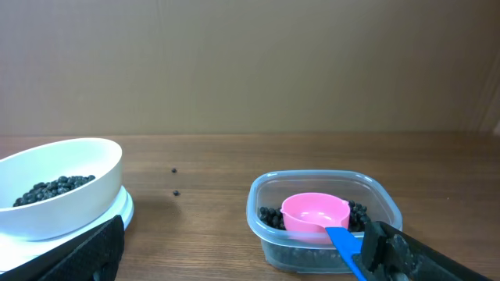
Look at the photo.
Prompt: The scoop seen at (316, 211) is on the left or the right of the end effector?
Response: right

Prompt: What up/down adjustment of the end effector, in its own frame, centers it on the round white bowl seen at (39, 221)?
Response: down 11.3 cm

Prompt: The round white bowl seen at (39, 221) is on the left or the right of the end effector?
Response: left

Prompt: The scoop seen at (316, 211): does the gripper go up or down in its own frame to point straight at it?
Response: down

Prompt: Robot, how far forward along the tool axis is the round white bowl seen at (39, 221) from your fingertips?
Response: 12.7 cm

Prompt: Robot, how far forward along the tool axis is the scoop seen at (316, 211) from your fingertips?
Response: 16.3 cm

